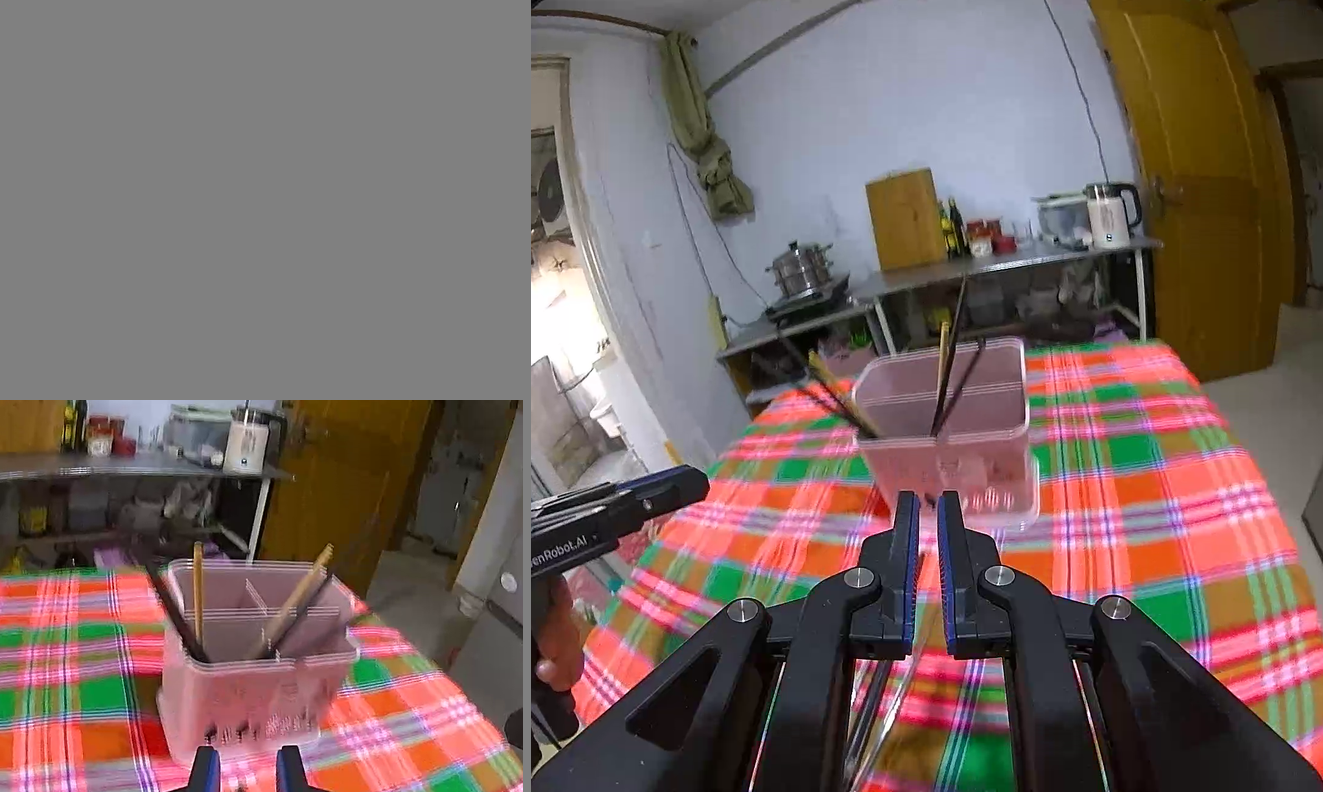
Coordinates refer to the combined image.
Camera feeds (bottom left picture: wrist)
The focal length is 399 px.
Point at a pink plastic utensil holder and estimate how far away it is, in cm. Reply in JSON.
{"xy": [256, 682], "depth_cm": 29.3}
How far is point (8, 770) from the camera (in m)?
0.272
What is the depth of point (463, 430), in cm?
297.3
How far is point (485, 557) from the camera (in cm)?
261.3
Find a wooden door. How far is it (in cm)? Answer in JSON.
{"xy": [354, 416], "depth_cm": 149.2}
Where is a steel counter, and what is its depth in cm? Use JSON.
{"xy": [120, 468], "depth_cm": 113.0}
